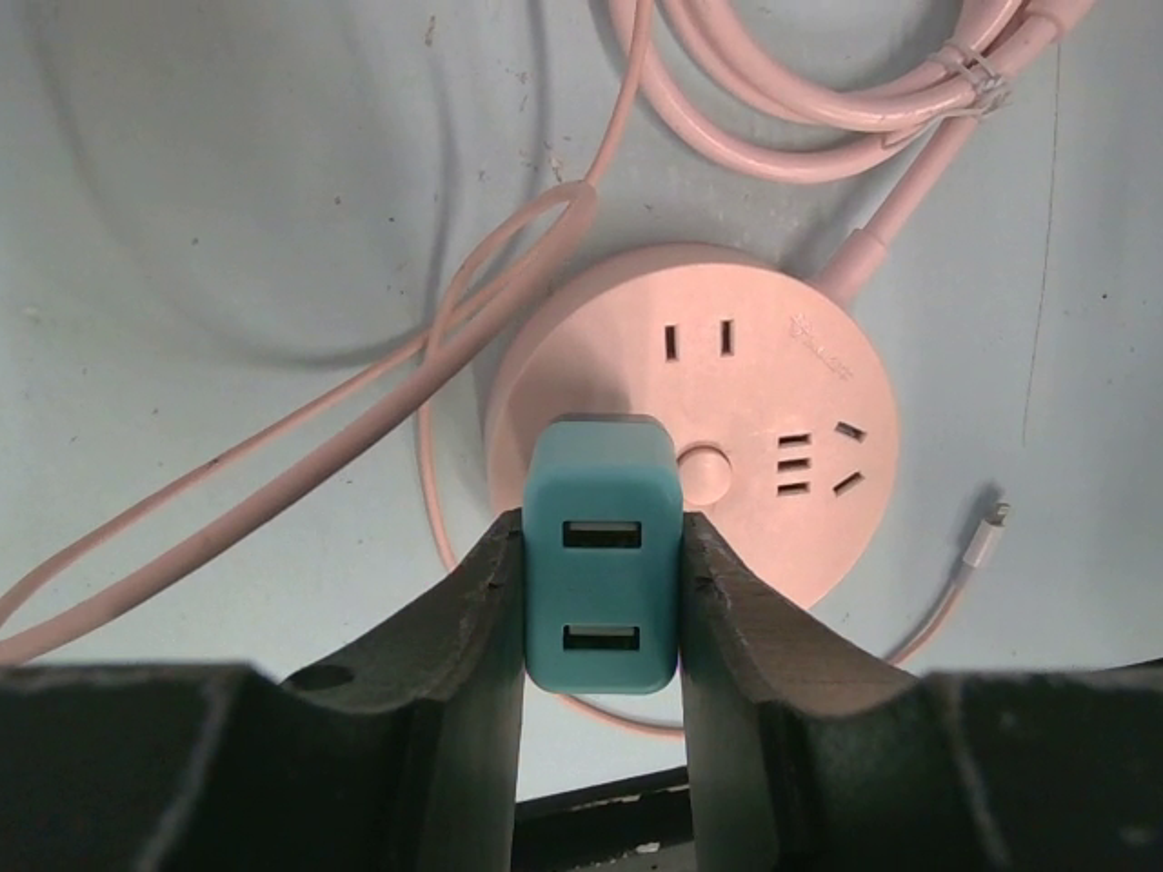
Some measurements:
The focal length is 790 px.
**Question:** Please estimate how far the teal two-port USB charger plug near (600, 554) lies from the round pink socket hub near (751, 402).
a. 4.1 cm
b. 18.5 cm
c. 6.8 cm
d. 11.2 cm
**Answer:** c

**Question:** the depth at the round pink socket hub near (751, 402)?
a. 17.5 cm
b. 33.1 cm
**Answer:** a

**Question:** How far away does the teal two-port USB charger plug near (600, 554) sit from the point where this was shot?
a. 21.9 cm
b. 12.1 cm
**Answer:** b

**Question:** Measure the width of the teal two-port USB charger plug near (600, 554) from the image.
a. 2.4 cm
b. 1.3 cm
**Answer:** a

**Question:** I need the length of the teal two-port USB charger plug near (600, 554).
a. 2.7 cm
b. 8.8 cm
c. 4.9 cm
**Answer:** c

